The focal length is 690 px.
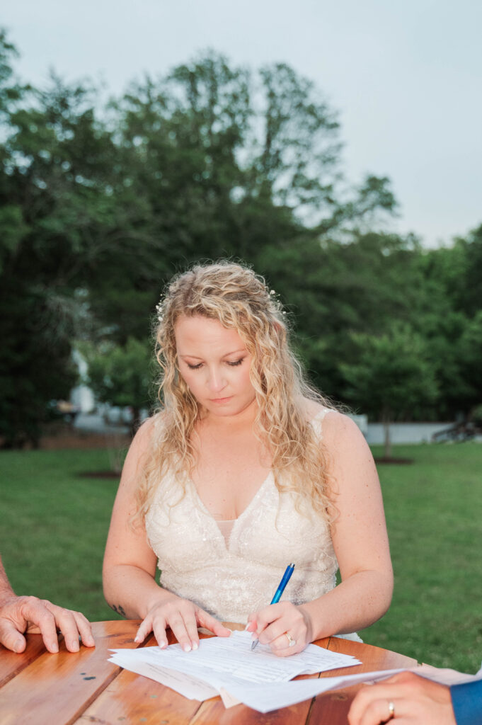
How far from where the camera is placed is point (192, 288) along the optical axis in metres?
2.24

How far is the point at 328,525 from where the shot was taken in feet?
7.10

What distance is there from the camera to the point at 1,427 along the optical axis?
63.2 feet

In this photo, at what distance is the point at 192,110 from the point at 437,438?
15.3 metres

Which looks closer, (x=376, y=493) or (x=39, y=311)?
(x=376, y=493)

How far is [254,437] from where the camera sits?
2.38 m

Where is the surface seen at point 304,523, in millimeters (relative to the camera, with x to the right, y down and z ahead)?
(200, 505, 2178)

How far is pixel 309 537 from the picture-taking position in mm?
2184

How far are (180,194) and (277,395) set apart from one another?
797 inches

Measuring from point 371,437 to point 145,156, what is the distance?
12.6 metres

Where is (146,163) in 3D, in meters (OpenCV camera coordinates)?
(-2.86, -6.05, 21.08)

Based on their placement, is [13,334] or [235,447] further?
[13,334]

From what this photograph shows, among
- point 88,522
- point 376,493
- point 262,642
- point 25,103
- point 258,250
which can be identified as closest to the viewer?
point 262,642

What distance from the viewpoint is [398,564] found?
744 cm

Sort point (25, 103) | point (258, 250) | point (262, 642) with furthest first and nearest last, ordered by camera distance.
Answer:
point (258, 250)
point (25, 103)
point (262, 642)

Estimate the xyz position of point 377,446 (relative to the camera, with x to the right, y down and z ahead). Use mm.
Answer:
(4035, 2477, 20516)

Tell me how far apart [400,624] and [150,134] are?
61.5ft

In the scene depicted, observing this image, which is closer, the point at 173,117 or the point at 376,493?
the point at 376,493

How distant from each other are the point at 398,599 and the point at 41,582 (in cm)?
332

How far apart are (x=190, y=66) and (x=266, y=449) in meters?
23.3

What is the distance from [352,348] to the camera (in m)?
22.7

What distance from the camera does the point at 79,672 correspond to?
149cm

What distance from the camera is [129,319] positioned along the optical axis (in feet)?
65.1
